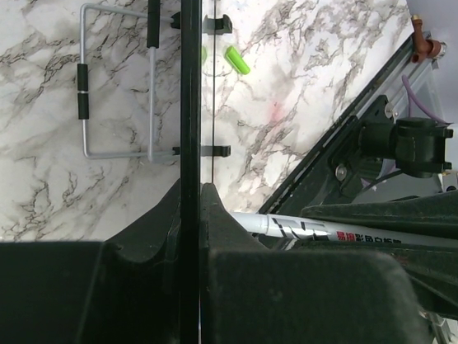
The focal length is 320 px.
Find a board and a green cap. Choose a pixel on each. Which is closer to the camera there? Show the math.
Board: at (190, 47), depth ≈ 9.0 cm
Green cap: at (237, 59), depth ≈ 41.2 cm
Depths: 9.0 < 41.2
Answer: board
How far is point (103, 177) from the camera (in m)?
0.343
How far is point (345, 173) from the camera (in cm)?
57.0
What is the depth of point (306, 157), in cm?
52.0
